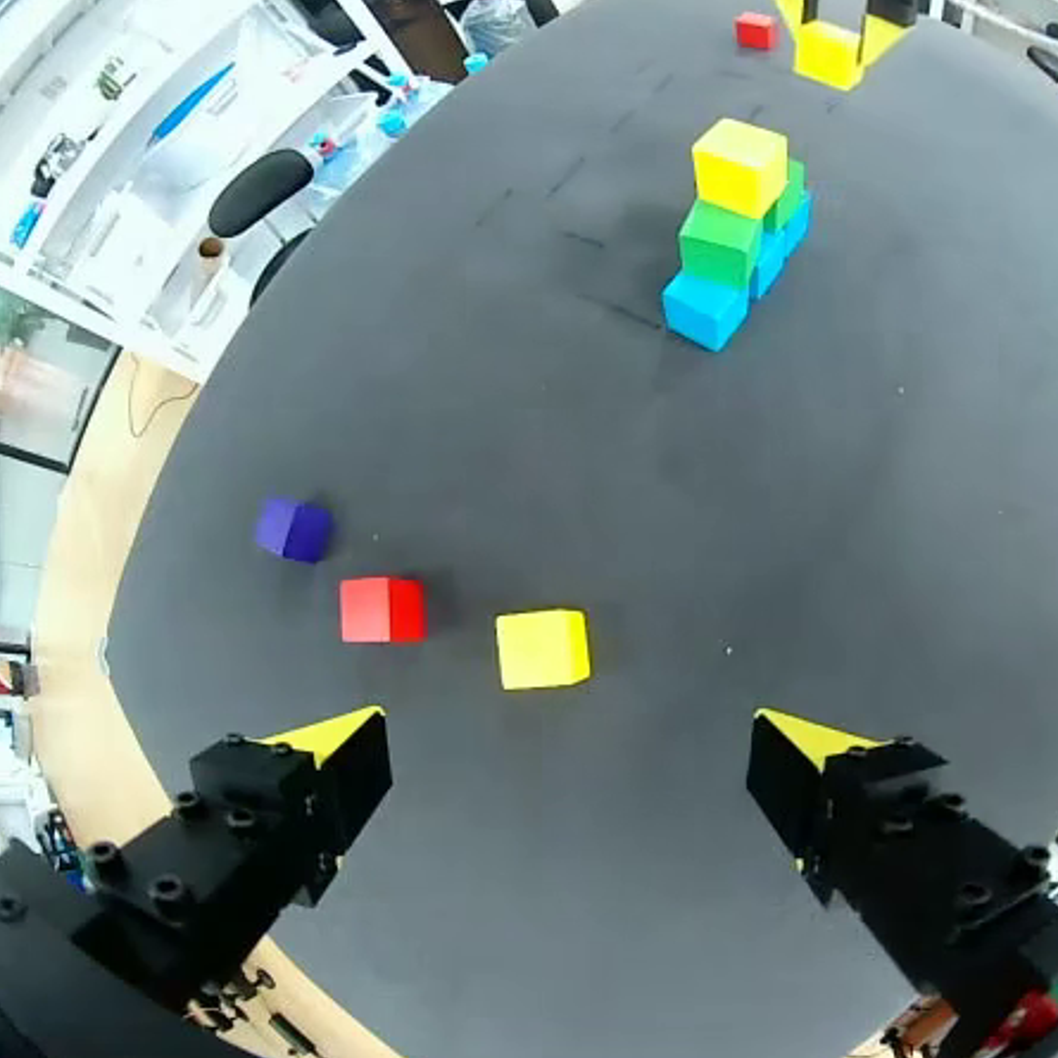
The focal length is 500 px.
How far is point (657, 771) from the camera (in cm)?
20.0
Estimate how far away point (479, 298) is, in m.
0.270
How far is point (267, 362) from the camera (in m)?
0.316
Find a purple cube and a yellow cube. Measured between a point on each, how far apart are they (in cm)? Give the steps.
Purple cube: pixel (291, 529), depth: about 24.5 cm
Yellow cube: pixel (545, 643), depth: about 19.3 cm
Difference in the image plane: about 14.9 cm
Depth difference = 24.5 - 19.3 = 5.2 cm
Straight-line distance = sqrt(difference in the image plane^2 + depth difference^2) = sqrt(14.9^2 + 5.2^2) = 15.8 cm
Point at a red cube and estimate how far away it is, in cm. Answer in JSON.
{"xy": [381, 607], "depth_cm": 21.8}
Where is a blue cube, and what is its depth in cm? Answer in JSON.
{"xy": [702, 310], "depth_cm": 20.2}
